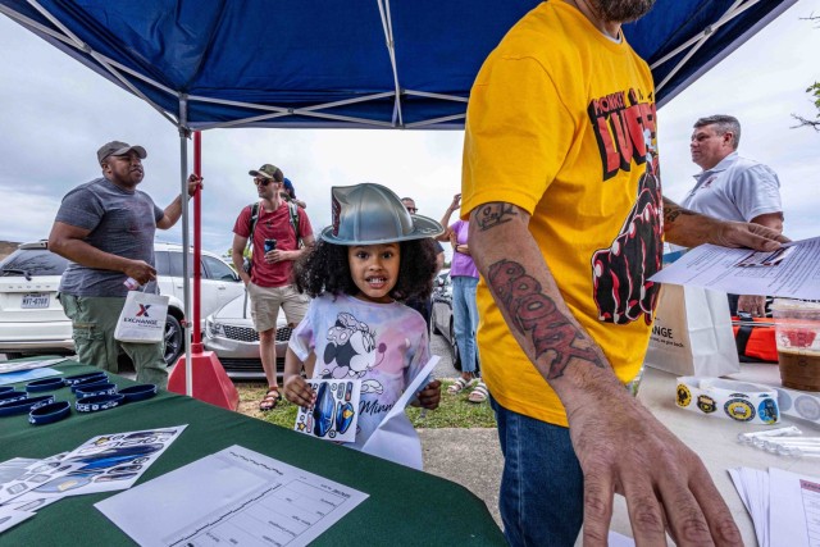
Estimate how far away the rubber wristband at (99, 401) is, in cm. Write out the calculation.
Endpoints: (75, 406), (123, 399)
Actual size ≈ 14.8 cm
Size in pixels = sqrt((123 - 75)^2 + (406 - 399)^2) = 49 px
Focal length ≈ 400 px
Depth = focal length * actual size / size in pixels = 400 * 14.8 / 49 = 120.8 cm
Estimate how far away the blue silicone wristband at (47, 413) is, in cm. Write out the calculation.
Endpoints: (28, 419), (71, 407)
Actual size ≈ 12.4 cm
Size in pixels = sqrt((71 - 28)^2 + (419 - 407)^2) = 45 px
Depth = focal length * actual size / size in pixels = 400 * 12.4 / 45 = 110.2 cm
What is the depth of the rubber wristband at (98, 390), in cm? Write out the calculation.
Endpoints: (75, 392), (116, 386)
Actual size ≈ 13.9 cm
Size in pixels = sqrt((116 - 75)^2 + (392 - 386)^2) = 41 px
Depth = focal length * actual size / size in pixels = 400 * 13.9 / 41 = 135.6 cm
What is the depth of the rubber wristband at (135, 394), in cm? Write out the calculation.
Endpoints: (119, 394), (156, 388)
Actual size ≈ 12.3 cm
Size in pixels = sqrt((156 - 119)^2 + (394 - 388)^2) = 37 px
Depth = focal length * actual size / size in pixels = 400 * 12.3 / 37 = 133.0 cm
